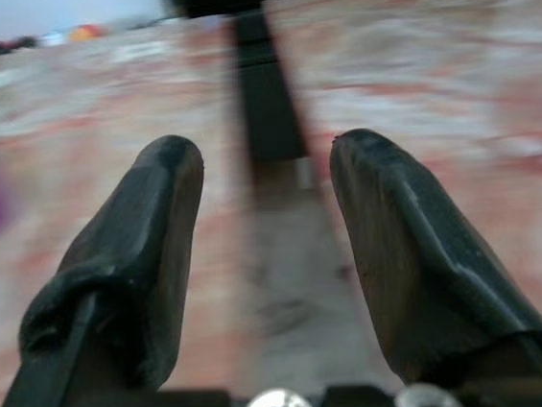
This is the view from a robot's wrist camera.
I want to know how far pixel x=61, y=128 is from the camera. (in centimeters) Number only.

42

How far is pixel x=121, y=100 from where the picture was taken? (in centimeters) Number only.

48

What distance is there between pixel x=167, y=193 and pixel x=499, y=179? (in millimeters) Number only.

199

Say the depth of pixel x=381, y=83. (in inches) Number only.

14

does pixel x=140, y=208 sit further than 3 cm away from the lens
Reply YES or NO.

YES

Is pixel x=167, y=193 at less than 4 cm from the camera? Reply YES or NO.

NO

